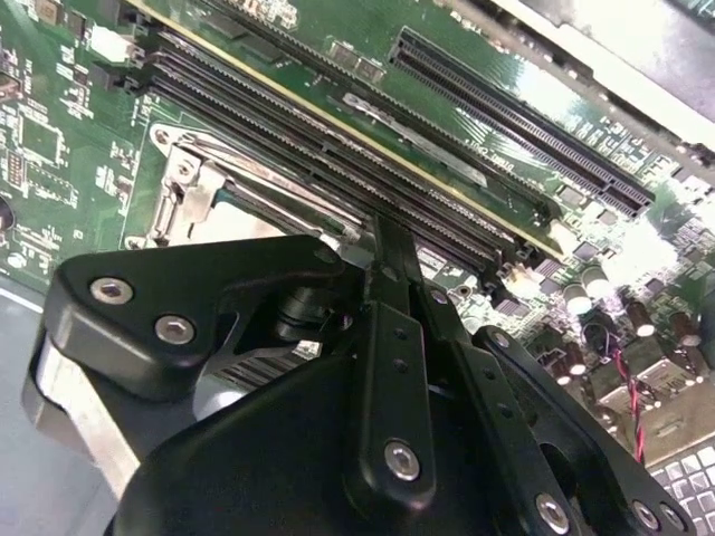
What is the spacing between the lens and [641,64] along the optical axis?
6.1cm

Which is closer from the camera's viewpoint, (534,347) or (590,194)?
(590,194)

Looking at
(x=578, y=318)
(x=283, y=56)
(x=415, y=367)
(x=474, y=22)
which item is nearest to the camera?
(x=474, y=22)

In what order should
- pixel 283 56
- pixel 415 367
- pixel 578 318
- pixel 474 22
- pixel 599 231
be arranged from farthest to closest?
pixel 578 318, pixel 599 231, pixel 283 56, pixel 415 367, pixel 474 22

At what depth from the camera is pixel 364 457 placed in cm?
6.2

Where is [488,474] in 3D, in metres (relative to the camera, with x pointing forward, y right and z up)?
(0.074, 0.022, -0.035)

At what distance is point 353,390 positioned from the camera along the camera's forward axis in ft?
0.26

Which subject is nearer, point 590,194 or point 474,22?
point 474,22

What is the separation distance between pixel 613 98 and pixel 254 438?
0.07 meters

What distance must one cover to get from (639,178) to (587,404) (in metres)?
0.09

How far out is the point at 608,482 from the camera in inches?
3.28

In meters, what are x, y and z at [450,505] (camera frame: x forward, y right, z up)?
(0.068, 0.015, -0.037)

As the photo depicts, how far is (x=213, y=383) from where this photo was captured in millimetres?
233

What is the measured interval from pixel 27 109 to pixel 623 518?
0.714ft

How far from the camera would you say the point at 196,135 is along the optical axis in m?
0.16

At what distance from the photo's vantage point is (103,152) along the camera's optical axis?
16.9 centimetres

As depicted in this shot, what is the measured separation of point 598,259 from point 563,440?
83 millimetres

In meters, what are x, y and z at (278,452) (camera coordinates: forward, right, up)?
(0.065, -0.011, -0.028)

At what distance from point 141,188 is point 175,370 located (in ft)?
0.43

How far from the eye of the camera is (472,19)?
0.06 meters

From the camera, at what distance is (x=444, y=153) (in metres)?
0.14

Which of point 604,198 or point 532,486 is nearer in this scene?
point 532,486
